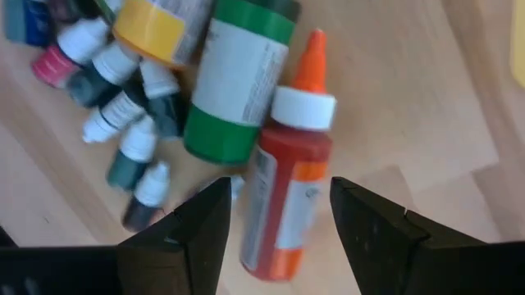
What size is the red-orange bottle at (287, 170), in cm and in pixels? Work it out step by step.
Actual size ≈ 11.9 cm
Endpoints: (259, 278), (324, 35)
Apparent size = √((324 - 259)² + (278 - 35)²) = 252 px
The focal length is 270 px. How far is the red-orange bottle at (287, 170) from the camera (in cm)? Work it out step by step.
Depth = focal length · actual size / apparent size = 270 · 11.9 / 252 = 12.8 cm
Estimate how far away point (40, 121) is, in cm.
16.8
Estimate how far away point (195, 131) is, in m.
0.12
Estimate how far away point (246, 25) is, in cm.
10.1
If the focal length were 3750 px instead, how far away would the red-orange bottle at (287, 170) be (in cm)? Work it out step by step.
Depth = focal length · actual size / apparent size = 3750 · 11.9 / 252 = 177.1 cm
